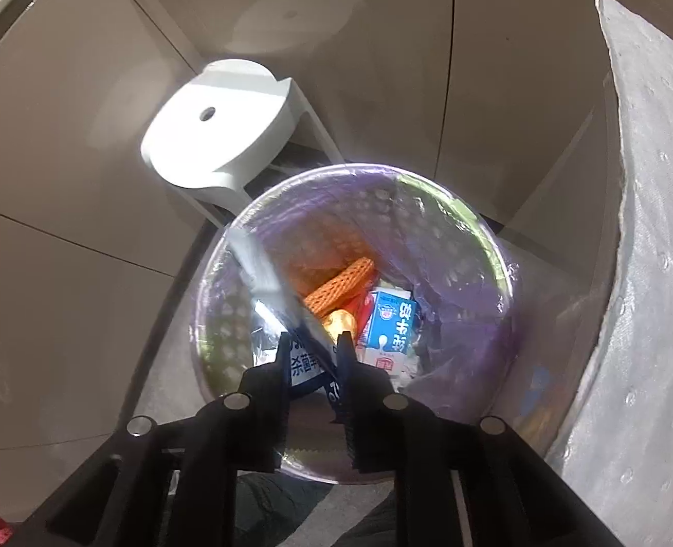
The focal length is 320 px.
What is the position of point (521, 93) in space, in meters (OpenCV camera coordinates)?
(0.244, -0.226, 0.308)

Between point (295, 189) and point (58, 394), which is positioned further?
point (58, 394)

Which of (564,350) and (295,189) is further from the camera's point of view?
(295,189)

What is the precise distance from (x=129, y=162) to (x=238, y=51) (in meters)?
0.32

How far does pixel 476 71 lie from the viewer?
0.32m

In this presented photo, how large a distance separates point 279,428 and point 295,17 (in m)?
0.50

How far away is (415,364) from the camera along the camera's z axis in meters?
0.40

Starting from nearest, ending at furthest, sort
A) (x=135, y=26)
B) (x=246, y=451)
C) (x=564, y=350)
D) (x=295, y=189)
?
(x=246, y=451), (x=564, y=350), (x=295, y=189), (x=135, y=26)

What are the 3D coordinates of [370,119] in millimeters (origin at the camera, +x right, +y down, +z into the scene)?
(70, -294, 555)

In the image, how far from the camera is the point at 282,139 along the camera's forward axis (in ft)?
1.62

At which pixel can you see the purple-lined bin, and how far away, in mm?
(494,243), 226 mm

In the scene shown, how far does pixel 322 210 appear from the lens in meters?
0.29

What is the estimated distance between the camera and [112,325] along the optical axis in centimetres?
65.4

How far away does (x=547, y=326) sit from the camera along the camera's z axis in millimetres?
171

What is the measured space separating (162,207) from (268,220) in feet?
1.75

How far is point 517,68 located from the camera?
0.27m

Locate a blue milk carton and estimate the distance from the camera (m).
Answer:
(388,331), 0.418 m

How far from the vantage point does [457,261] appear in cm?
26.5

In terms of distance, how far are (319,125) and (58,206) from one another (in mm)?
547
